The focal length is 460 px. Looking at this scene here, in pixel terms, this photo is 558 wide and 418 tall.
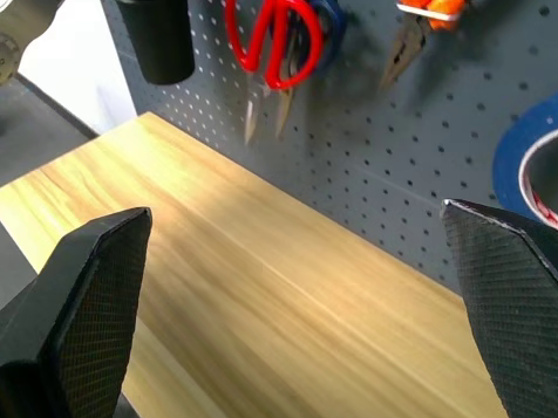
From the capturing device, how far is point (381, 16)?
358mm

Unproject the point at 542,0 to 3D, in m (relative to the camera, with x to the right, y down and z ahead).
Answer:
(0.156, -0.124, 0.273)

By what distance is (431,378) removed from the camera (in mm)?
404

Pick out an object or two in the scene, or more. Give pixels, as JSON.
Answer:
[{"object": "black cup", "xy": [155, 15]}]

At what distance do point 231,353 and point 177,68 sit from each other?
1.014 ft

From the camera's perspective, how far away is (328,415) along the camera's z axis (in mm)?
392

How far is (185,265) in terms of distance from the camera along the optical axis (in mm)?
531

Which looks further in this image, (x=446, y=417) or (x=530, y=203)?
(x=446, y=417)

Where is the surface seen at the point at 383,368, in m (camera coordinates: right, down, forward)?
(0.092, 0.141, 0.417)

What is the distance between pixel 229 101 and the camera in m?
0.618

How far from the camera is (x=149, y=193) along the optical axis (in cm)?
62.5

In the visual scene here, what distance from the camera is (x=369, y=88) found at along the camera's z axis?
415 mm

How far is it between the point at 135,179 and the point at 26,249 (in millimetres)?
169

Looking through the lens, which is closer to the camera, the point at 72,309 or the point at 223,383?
the point at 72,309

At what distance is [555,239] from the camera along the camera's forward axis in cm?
7.7

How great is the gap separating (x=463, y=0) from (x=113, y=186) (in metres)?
0.514

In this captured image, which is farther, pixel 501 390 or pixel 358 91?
pixel 358 91
